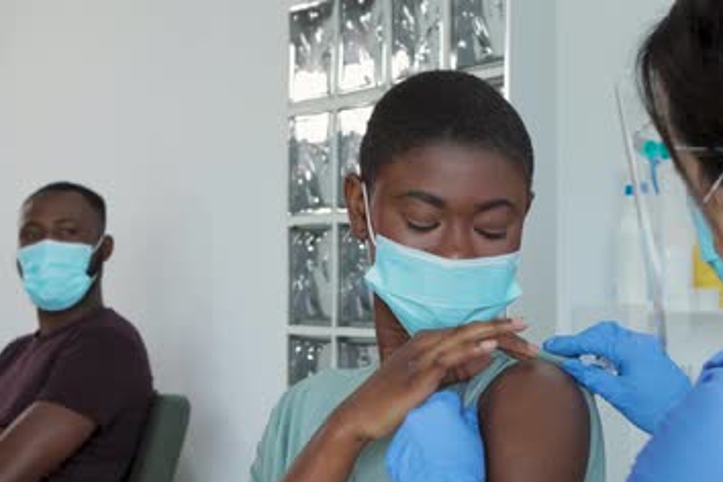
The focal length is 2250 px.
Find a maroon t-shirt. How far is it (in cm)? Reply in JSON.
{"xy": [88, 391], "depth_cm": 388.1}
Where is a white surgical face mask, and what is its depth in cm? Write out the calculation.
Location: (440, 284)
Endpoints: (370, 268), (515, 301)
Size in the image = √((515 − 370)² + (301 − 268)²) = 149 px
Real size ≈ 15.0 cm
Distance from the camera = focal length × real size ÷ size in the image = 2250 × 15.0 ÷ 149 = 226.5 cm
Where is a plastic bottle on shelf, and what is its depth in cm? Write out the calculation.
Location: (630, 256)
Endpoints: (628, 184), (632, 305)
Size in the image = √((632 − 628)² + (305 − 184)²) = 121 px
Real size ≈ 17.4 cm
Distance from the camera = focal length × real size ÷ size in the image = 2250 × 17.4 ÷ 121 = 323.6 cm
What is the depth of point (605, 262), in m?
3.317
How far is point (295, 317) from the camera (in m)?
3.894
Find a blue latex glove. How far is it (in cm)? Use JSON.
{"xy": [438, 456], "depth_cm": 206.0}
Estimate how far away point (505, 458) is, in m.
2.140
